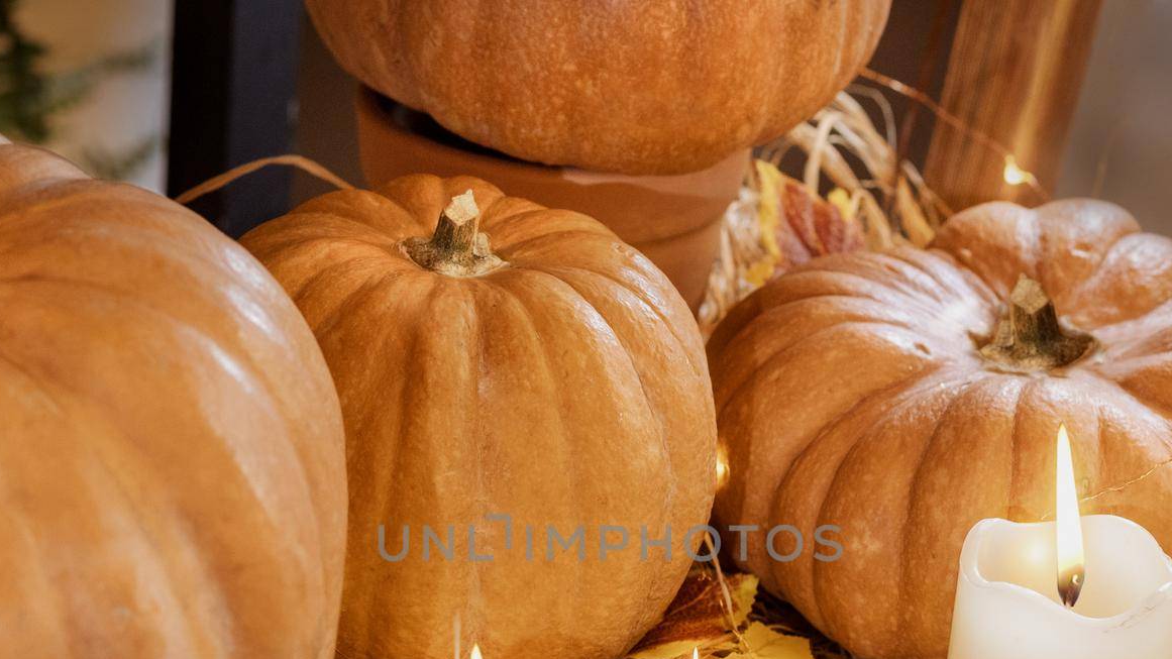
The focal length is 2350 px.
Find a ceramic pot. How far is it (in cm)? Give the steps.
Location: (601, 196)
Edges: (358, 128), (717, 231)
Size in pixels = sqrt((717 - 358)^2 + (231 - 128)^2) = 373 px
Real size: about 16.2 cm
Distance from the camera = focal length * real size / size in pixels = 2350 * 16.2 / 373 = 102.1 cm
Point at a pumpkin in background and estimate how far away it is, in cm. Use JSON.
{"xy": [994, 395], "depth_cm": 91.8}
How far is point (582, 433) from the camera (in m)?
0.85
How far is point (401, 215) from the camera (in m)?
0.91
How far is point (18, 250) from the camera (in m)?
0.73
